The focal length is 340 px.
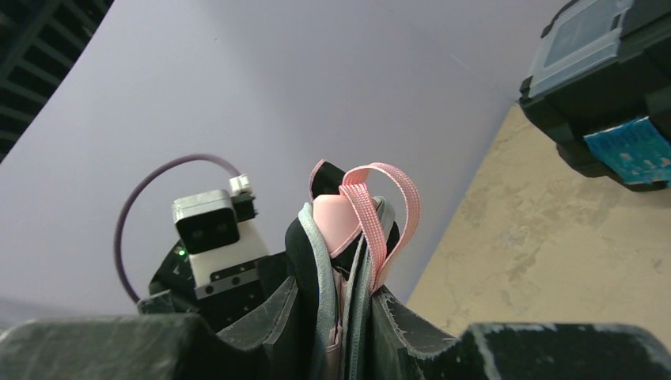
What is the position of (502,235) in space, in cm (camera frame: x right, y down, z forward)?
(30.7, 7.8, 65.0)

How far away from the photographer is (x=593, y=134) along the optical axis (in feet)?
1.215

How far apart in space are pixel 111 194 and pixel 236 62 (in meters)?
0.400

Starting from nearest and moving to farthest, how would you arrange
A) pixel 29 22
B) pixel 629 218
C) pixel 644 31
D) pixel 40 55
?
pixel 644 31
pixel 629 218
pixel 29 22
pixel 40 55

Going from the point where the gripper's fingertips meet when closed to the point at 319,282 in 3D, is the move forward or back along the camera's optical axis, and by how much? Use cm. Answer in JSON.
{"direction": "back", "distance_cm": 3.7}

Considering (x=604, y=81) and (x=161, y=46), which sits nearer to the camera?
(x=604, y=81)

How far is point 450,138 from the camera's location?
862 mm

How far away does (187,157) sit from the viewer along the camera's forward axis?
0.762 m

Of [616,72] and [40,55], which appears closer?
[616,72]

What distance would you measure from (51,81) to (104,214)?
220.0 centimetres

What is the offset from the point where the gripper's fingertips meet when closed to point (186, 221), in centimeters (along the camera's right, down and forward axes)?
(-11.0, -1.7, 10.2)

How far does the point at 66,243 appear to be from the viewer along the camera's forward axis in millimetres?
731

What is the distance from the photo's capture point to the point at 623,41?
0.313m

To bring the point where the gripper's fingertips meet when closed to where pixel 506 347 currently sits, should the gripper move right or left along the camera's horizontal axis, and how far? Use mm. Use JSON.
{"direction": "right", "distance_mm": 18}

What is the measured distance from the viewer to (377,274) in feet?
0.354

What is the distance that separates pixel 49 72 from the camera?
7.159 feet

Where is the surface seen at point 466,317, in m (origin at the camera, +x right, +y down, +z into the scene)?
(0.229, 0.224, 0.627)

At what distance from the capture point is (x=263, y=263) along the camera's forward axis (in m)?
0.270

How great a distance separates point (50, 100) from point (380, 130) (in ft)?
2.365

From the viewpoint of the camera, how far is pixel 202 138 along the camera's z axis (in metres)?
0.768

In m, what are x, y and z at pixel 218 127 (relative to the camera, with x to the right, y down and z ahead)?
(-0.277, -0.152, 0.773)

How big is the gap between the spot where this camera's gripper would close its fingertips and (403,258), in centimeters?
73.3

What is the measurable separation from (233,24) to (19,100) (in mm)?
2229

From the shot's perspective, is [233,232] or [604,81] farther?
[604,81]

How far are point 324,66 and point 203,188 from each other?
395 millimetres

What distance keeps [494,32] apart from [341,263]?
74.7 cm

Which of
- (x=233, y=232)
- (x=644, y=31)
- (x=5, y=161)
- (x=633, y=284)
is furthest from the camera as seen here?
(x=5, y=161)
